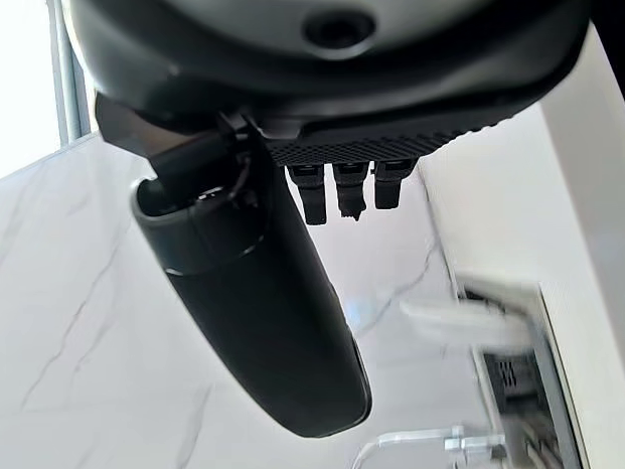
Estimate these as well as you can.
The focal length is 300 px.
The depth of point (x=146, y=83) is 4.9 centimetres.
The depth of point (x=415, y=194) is 69.3 centimetres.
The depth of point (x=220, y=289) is 6.5 centimetres.
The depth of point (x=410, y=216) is 69.2 centimetres.
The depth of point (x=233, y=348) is 7.2 centimetres.
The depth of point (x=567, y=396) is 23.7 centimetres.
